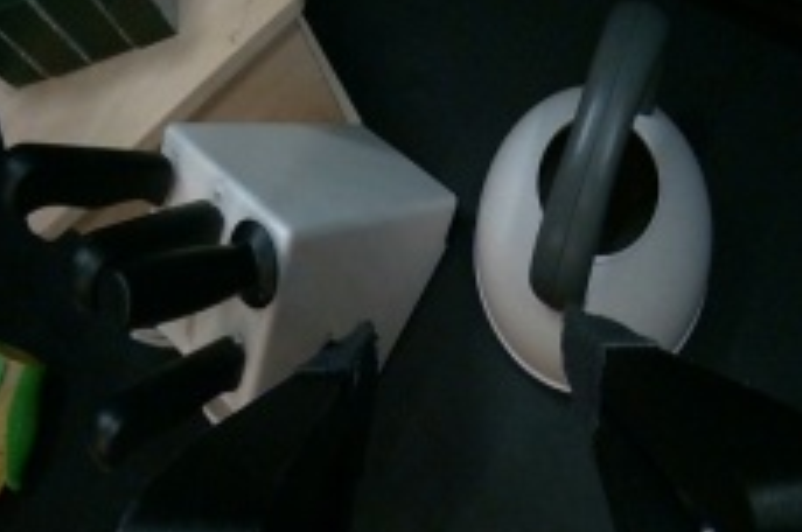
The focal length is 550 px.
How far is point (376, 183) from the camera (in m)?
0.27
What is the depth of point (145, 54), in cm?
26.0
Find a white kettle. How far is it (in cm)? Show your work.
Location: (621, 232)
Opposite edges: (478, 224), (699, 172)
Size in pixels = sqrt((699 - 478)^2 + (224 - 172)^2) = 227 px
Real size: about 10.7 cm
Depth = focal length * real size / size in pixels = 550 * 10.7 / 227 = 25.9 cm
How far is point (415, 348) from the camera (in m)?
0.32
